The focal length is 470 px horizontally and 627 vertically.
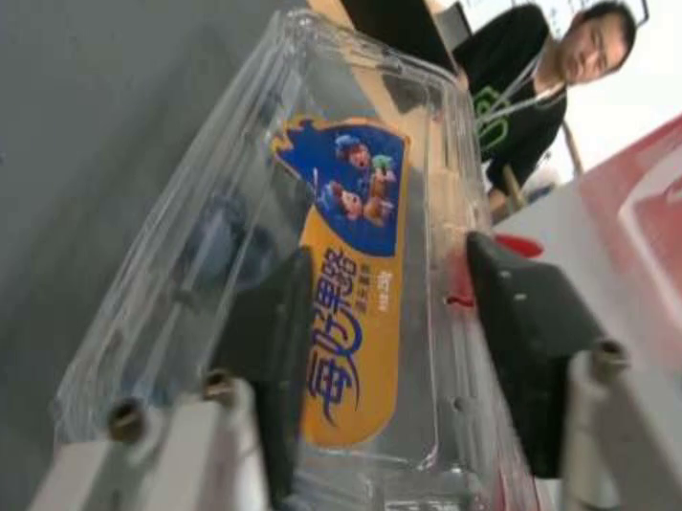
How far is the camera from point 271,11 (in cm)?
32.8

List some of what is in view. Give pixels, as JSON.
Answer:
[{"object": "lid", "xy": [352, 274]}]

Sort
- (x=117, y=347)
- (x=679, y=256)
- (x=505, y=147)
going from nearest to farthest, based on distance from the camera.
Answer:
1. (x=117, y=347)
2. (x=679, y=256)
3. (x=505, y=147)

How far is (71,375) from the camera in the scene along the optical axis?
0.126 m

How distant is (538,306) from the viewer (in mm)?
95

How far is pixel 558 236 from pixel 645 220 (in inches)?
2.61

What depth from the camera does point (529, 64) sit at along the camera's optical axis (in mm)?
1820

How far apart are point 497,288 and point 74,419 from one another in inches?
4.29

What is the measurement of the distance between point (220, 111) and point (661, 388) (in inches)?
8.02

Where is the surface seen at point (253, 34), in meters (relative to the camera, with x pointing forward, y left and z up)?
(0.292, 0.055, 0.103)

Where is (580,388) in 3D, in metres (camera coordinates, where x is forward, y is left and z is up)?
(0.080, -0.041, -0.017)

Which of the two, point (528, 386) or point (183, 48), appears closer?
point (528, 386)

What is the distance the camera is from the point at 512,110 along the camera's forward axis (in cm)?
189.9

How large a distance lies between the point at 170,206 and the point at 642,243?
1.025 feet

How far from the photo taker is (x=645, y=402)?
0.227 ft

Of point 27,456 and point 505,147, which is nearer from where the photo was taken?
point 27,456

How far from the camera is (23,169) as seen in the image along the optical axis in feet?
0.436

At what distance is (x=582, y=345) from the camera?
0.085 m
